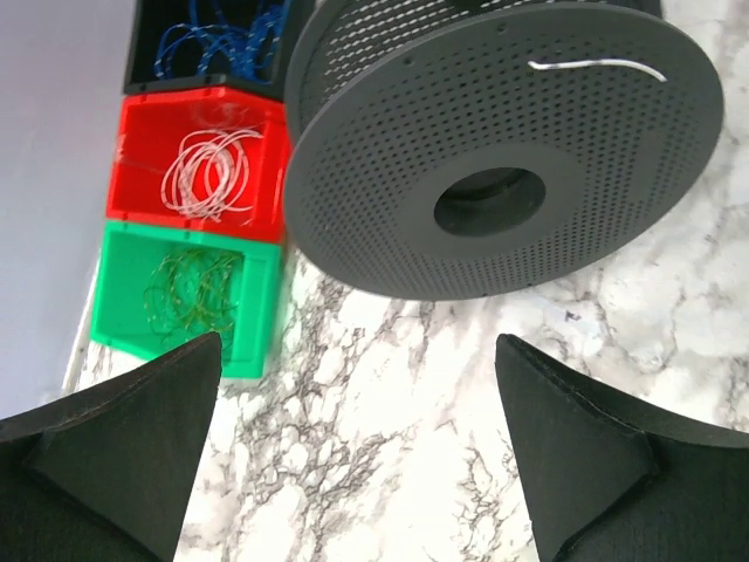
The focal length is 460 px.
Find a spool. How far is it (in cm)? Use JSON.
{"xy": [480, 163], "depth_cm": 19.0}
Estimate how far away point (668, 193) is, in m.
0.220
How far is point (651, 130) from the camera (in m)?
0.183
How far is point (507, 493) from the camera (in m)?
0.329
